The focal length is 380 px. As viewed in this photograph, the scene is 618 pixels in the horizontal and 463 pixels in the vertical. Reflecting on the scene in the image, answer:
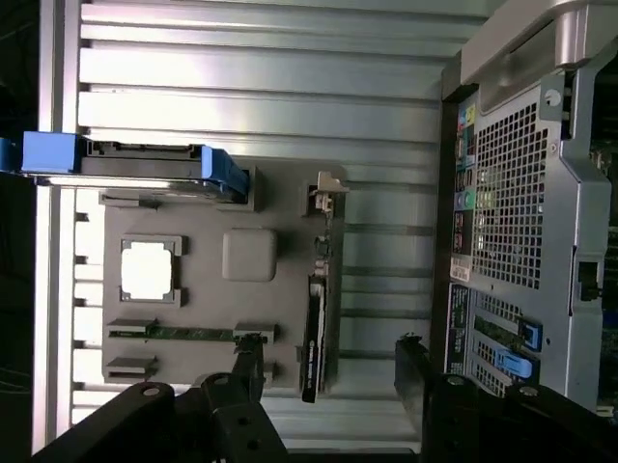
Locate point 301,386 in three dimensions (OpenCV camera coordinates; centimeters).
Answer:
(-0.5, 11.9, 30.0)

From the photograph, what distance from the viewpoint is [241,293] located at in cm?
34.9

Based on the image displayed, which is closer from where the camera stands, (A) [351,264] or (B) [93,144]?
(B) [93,144]

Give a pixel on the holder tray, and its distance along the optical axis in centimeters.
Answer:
(208, 300), 34.8 centimeters

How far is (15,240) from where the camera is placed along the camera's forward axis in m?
1.228

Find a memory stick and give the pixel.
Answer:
(175,333)

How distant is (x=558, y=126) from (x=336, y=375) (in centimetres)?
26.8

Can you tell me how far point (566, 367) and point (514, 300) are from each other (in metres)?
0.056

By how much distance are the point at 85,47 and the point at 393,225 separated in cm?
33.2

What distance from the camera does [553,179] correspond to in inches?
8.05

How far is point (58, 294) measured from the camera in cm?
35.5

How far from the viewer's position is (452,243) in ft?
1.104

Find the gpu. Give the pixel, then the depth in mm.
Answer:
(314, 329), 274 mm

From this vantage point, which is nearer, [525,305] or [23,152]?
[23,152]

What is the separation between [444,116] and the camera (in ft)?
1.098

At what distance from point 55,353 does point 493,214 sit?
402 mm

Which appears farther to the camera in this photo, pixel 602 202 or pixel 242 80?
pixel 242 80

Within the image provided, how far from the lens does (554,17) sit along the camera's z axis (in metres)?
0.197

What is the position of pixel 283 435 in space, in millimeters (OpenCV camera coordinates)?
(-24, 191, 361)

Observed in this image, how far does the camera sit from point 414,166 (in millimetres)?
352
